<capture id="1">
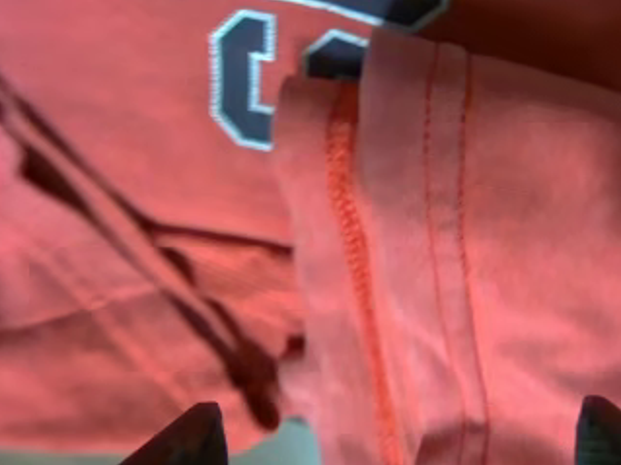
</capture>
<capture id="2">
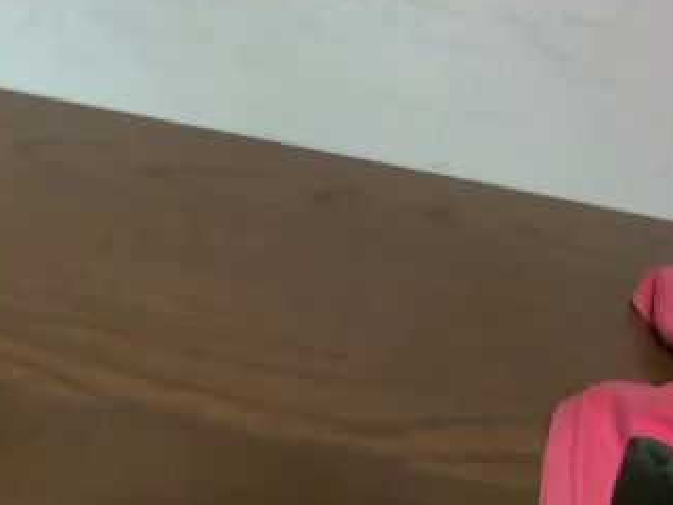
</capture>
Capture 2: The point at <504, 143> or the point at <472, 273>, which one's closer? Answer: point at <472, 273>
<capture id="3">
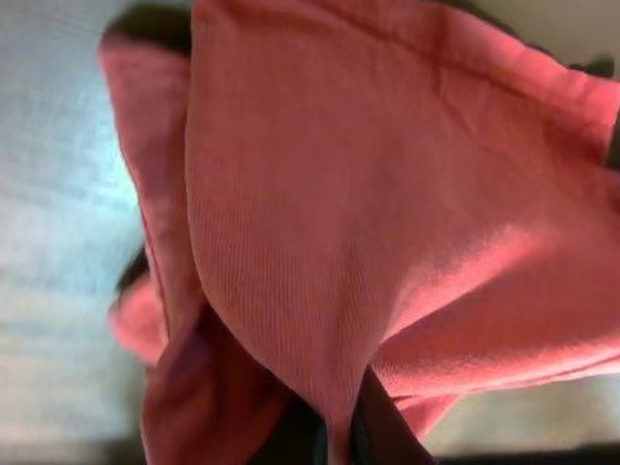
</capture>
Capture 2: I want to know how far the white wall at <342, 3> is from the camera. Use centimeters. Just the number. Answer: 54.8
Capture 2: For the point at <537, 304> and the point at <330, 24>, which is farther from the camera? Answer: point at <330, 24>
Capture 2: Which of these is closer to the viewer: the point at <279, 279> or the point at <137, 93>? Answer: point at <279, 279>
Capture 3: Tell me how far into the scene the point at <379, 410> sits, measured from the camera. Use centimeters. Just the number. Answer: 6.7
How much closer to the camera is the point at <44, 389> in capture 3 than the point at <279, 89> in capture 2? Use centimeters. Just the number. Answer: 35.1
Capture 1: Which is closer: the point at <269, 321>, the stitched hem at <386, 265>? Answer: stitched hem at <386, 265>
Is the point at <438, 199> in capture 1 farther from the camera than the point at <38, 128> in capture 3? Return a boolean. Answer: false
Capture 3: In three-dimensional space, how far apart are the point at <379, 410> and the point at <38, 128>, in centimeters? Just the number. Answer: 16.0
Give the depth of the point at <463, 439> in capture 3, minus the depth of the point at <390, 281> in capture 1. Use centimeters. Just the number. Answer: 23.7
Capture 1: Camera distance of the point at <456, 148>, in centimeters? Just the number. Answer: 11.3
